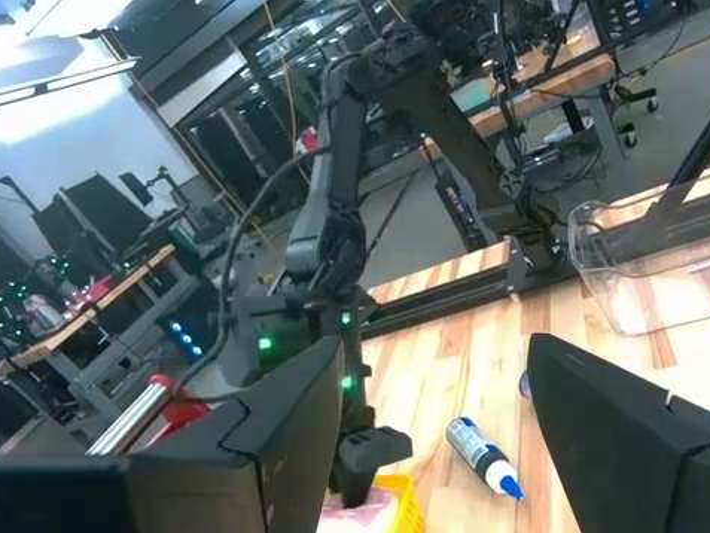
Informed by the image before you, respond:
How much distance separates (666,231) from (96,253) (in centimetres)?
395.4

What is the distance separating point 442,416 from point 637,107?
344.1 cm

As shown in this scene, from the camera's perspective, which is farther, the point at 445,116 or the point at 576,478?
the point at 445,116

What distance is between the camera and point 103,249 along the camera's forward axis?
12.148ft

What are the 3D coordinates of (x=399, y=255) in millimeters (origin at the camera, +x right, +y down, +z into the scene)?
(323, -78, 3402)

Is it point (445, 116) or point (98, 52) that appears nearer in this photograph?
point (445, 116)

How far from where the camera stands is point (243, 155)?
16.793 ft

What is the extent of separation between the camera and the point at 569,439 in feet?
0.273

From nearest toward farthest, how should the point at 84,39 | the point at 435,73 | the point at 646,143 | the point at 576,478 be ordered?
the point at 576,478, the point at 435,73, the point at 646,143, the point at 84,39

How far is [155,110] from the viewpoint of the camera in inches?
198.68

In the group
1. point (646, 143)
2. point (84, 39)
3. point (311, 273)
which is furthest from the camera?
point (84, 39)

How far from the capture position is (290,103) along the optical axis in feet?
16.236

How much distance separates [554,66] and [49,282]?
11.375ft

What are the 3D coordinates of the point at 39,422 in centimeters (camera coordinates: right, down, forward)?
(-209.6, 104.1, 337.8)

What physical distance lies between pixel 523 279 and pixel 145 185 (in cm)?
467.1

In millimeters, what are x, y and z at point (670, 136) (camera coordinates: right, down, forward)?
(1797, -744, 2584)

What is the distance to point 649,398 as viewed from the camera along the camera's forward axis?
0.069m

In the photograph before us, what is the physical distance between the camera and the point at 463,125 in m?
0.587

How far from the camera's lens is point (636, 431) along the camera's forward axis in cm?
6.3

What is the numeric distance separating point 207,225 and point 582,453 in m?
4.908

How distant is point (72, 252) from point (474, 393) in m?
3.801

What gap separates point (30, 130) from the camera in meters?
4.233
